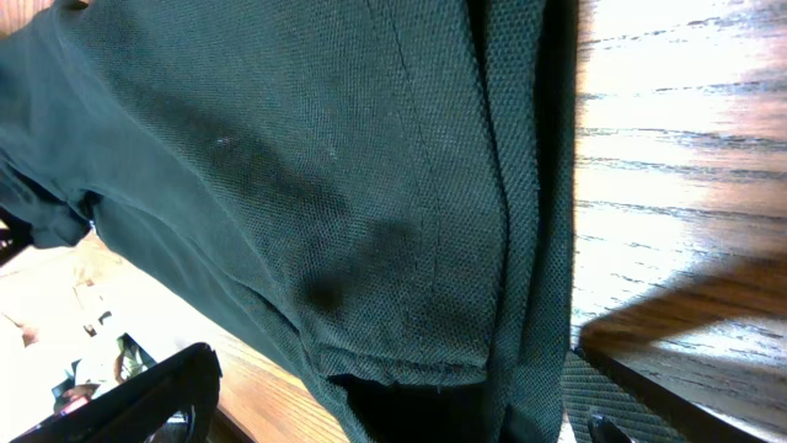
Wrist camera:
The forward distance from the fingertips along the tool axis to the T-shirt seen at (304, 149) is 1.4 inches.
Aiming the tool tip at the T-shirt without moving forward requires 0.9 inches left and 1.7 inches up.
